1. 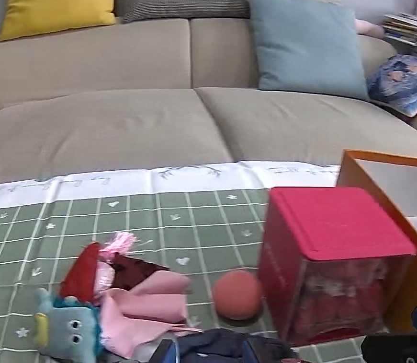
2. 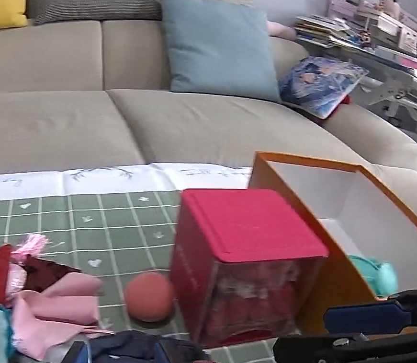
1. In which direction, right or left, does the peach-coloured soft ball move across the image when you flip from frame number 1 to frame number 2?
left
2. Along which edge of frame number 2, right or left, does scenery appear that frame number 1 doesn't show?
right
